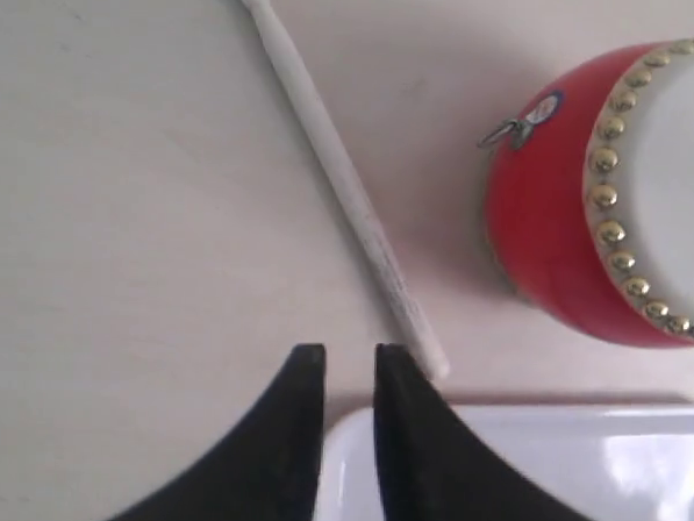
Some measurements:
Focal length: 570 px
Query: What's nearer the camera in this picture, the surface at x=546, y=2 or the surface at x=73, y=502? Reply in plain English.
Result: The closer one is the surface at x=73, y=502.
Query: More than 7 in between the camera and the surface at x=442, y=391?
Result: Yes
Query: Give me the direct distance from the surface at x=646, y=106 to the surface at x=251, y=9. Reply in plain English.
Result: roughly 7.4 in
